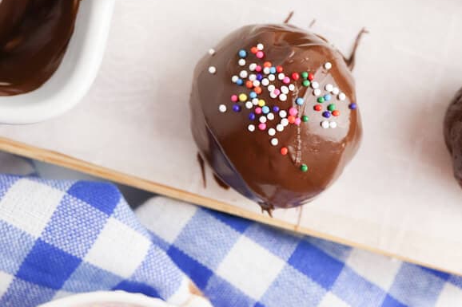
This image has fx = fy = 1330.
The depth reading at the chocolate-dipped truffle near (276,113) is 26.9cm.
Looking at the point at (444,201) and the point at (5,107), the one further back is the point at (444,201).
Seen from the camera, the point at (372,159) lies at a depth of 29.3cm.
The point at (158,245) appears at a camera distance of 29.5cm.
